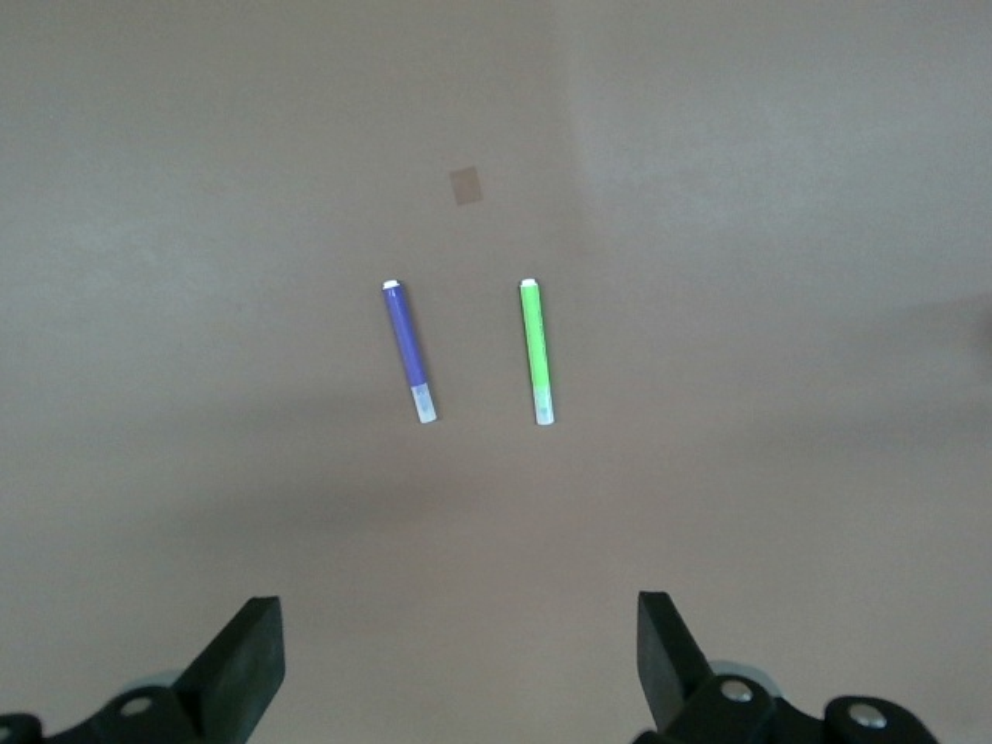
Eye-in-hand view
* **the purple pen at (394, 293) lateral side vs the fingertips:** Left
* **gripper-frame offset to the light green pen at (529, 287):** 1.4 inches right, 4.3 inches up, 14.9 inches forward
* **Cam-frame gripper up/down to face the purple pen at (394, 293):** Up
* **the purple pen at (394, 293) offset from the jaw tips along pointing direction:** 15.1 inches
